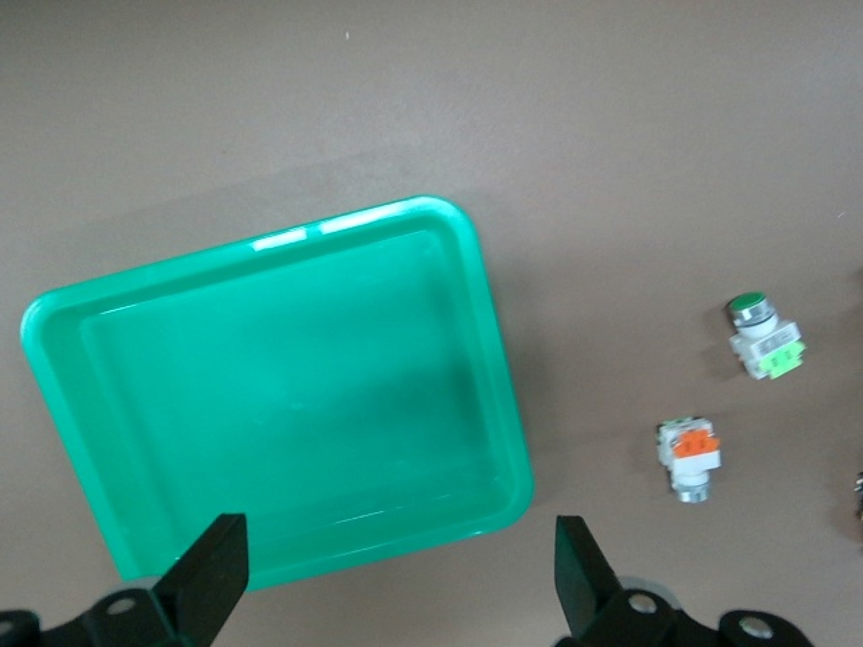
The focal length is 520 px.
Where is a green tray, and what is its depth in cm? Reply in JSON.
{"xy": [304, 378], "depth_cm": 40.9}
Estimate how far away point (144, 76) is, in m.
0.362
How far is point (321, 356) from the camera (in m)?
0.406
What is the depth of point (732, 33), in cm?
37.2
